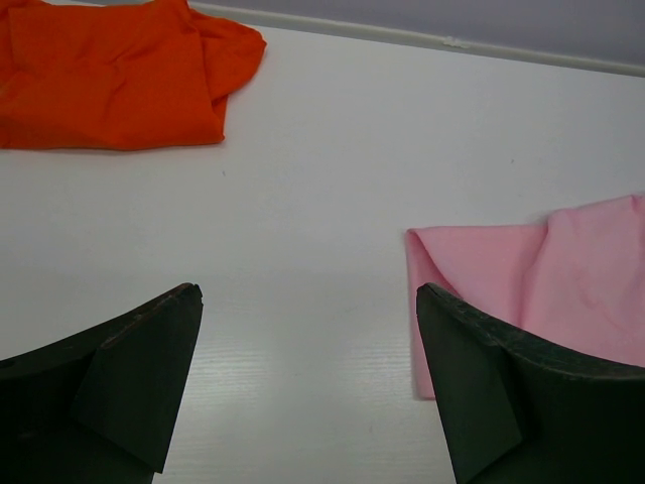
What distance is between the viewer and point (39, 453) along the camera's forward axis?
67mm

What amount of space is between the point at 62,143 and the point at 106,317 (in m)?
0.190

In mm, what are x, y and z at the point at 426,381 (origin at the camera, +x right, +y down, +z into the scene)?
(96, 127, 374)

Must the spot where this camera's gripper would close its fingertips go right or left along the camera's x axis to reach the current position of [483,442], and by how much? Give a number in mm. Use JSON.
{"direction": "right", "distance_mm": 42}

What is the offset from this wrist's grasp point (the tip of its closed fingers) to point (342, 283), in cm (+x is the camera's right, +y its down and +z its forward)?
(2.3, 2.0, 25.2)

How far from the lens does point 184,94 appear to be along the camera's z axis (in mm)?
429

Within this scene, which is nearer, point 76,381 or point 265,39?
point 76,381

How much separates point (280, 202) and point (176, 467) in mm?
263

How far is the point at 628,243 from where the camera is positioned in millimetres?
481

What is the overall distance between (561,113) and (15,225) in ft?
2.243

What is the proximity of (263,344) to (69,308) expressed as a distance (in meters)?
0.177

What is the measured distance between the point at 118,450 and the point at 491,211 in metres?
0.460

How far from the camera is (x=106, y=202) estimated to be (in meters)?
0.395

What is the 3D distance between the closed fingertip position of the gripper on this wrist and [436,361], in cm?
5.2

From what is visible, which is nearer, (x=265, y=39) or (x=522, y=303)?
(x=522, y=303)

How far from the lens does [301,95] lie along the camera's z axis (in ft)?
1.620

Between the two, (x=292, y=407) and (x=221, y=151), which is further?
(x=221, y=151)

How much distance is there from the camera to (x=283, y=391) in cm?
35.1

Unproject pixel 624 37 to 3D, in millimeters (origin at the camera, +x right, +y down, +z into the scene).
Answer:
(461, -324, 603)

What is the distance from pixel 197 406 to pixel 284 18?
51.1 cm

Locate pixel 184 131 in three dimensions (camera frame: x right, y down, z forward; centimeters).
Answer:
(-15.1, -12.4, 42.1)

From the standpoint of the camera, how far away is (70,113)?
39.2 cm

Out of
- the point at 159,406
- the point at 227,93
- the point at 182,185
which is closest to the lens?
the point at 159,406

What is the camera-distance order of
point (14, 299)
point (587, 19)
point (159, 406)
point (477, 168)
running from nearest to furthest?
point (159, 406) → point (14, 299) → point (477, 168) → point (587, 19)

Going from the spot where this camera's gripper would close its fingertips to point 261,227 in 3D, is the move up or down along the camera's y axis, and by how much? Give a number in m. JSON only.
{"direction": "up", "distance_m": 0.037}

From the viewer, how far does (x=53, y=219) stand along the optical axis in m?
0.380

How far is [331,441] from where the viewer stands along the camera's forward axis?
1.118 feet
